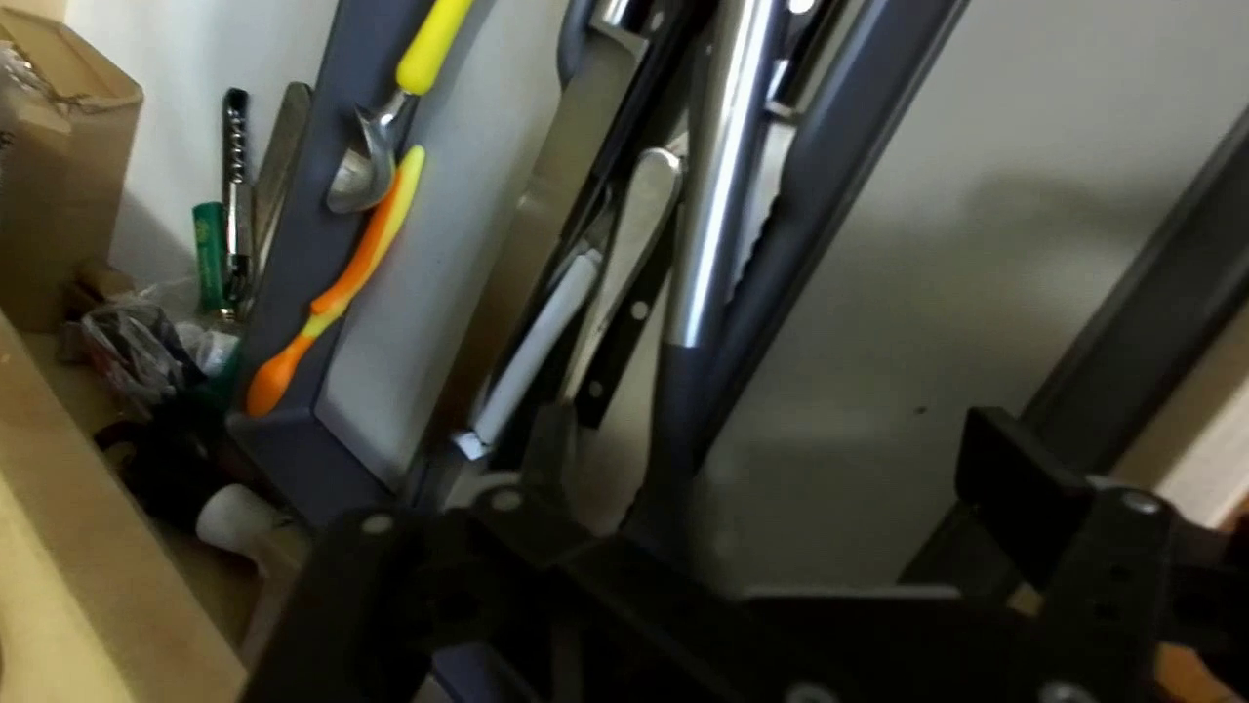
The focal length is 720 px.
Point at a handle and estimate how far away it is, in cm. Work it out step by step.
Pixel: (275, 374)
Edges: (251, 415), (423, 164)
Size in the image = √((423 − 251)² + (415 − 164)²) = 304 px
True size ≈ 16.3 cm
Depth = focal length × true size ÷ size in the image = 720 × 16.3 ÷ 304 = 38.6 cm
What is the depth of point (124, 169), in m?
0.543
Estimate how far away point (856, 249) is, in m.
0.256
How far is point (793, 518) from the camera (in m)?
0.277
